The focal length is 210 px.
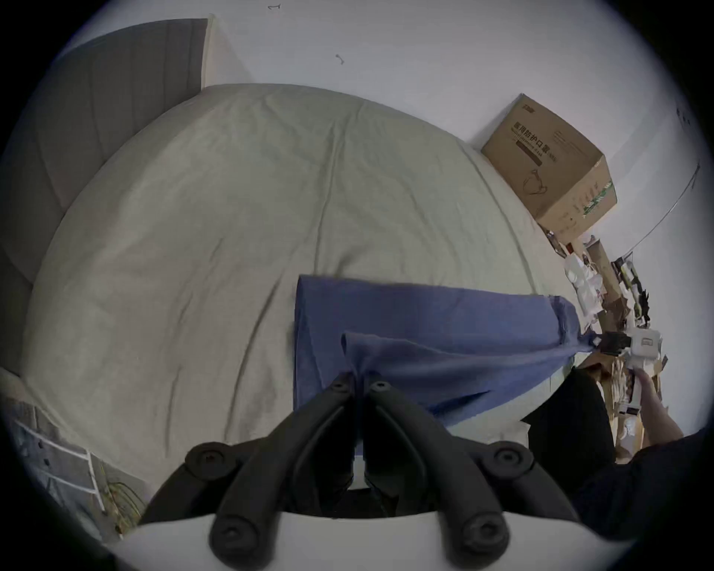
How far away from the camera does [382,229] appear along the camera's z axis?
0.300m

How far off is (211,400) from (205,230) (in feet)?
0.641

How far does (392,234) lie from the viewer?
0.990 feet

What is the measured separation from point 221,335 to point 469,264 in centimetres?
37.2

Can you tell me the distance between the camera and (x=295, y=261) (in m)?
0.233

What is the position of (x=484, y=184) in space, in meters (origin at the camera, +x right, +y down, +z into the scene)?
(0.443, -0.354, 0.597)

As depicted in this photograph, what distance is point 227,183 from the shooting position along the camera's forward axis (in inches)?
10.12

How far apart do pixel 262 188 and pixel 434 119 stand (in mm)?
1050

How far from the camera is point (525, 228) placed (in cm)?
57.0

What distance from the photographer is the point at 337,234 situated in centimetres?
26.9

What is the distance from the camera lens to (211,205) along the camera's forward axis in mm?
232

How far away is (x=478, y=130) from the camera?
857mm

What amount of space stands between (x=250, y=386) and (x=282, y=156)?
0.363 metres

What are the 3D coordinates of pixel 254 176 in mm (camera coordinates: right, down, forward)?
(-162, -173, 278)

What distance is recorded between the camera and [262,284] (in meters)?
0.209

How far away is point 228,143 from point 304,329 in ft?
1.295

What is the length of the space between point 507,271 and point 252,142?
58.3 centimetres

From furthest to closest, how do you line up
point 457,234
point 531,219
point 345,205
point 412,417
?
1. point 531,219
2. point 457,234
3. point 345,205
4. point 412,417

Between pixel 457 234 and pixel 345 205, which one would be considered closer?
pixel 345 205

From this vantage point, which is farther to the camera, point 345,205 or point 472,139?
point 472,139

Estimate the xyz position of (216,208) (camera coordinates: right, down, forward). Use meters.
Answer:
(-0.190, -0.105, 0.232)

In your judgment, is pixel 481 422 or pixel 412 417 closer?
pixel 412 417

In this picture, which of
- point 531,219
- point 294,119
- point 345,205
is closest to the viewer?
point 345,205
